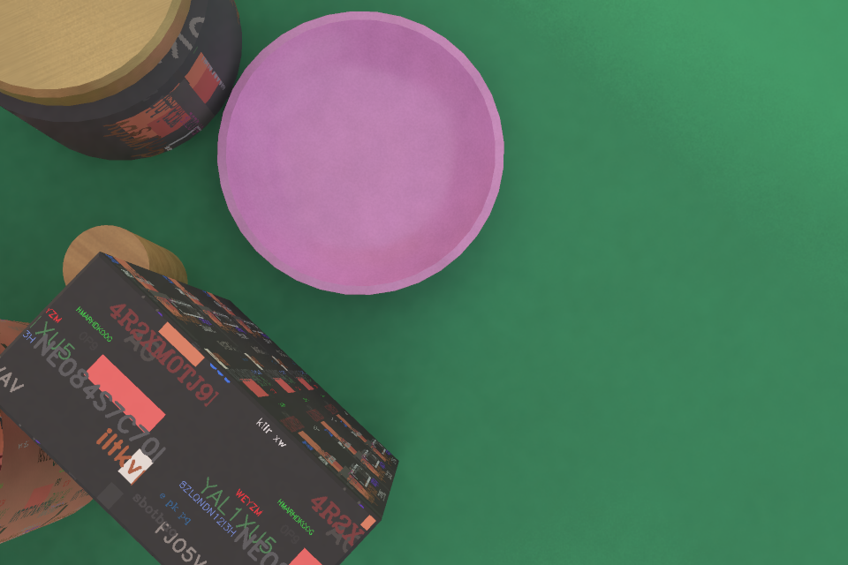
nearer of the box seen at [192, 424] and the bowl seen at [360, 153]: box
the spot at pixel [379, 240] distance from lens (inches): 17
dist the spot at pixel [56, 476] to the box seen at [192, 424] (inches): 5
